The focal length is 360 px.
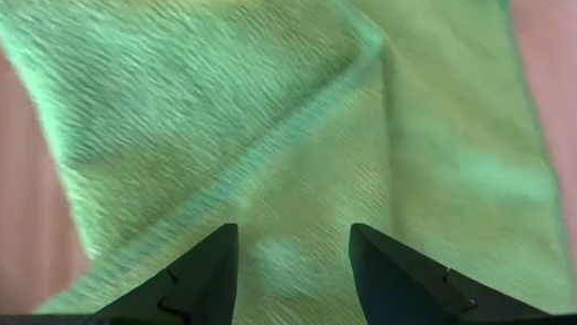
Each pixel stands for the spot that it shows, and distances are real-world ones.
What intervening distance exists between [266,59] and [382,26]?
2.54 inches

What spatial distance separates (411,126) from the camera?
146mm

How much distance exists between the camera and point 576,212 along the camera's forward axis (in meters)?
0.157

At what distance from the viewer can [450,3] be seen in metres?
0.173

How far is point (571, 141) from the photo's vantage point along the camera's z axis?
0.167 metres

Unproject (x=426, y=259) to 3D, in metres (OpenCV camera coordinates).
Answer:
(0.031, 0.022, 0.082)

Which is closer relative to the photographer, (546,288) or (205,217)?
(205,217)

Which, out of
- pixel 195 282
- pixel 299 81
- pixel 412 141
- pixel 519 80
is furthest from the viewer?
pixel 519 80

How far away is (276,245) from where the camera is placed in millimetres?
109

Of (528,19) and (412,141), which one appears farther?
(528,19)

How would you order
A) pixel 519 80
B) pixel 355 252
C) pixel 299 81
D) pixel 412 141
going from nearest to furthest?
pixel 355 252 < pixel 299 81 < pixel 412 141 < pixel 519 80

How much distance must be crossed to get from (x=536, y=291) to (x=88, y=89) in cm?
17.1

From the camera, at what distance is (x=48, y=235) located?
0.103m

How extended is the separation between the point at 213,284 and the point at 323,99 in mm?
80

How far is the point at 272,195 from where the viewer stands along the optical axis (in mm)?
113

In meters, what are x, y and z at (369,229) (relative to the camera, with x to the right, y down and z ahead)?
(0.022, 0.019, 0.101)

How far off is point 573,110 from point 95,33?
19.9 cm

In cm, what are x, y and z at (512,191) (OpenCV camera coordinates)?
(9.1, 1.2, 15.1)

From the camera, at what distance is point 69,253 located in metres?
0.103

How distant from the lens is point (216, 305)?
73mm

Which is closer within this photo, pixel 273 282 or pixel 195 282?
pixel 195 282

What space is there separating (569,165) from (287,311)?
142 millimetres

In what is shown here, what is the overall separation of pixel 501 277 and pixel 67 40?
16.6 centimetres
